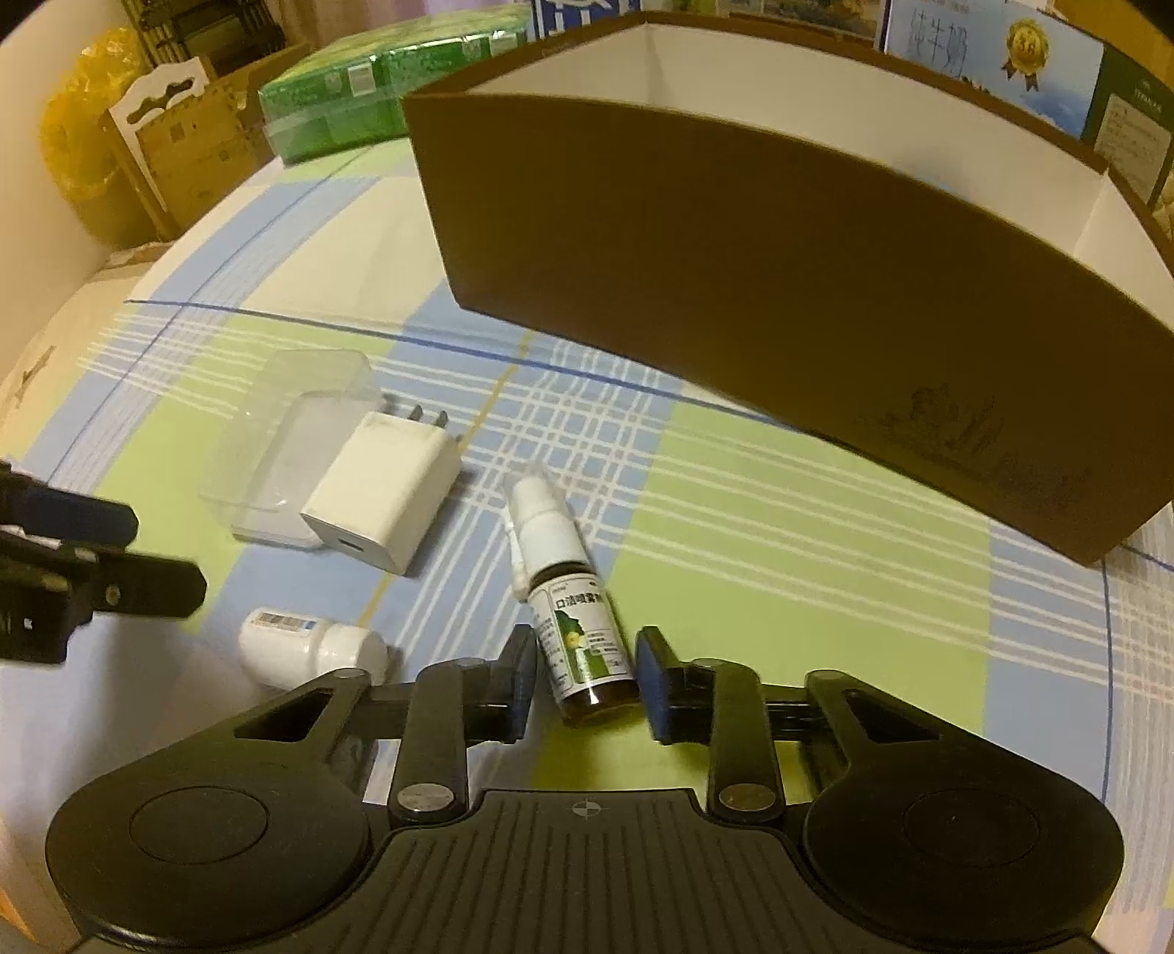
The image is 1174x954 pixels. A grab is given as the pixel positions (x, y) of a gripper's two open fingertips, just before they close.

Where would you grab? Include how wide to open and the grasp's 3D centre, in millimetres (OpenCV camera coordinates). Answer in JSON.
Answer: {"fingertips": [[492, 619], [628, 571]], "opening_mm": 47, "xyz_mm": [-8, 28, 178]}

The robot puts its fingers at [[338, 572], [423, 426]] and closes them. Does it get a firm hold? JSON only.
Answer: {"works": true}

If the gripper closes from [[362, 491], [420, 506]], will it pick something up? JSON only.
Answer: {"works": false, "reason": "too_narrow"}

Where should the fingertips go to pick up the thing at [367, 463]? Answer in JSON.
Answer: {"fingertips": [[310, 477], [481, 539]]}

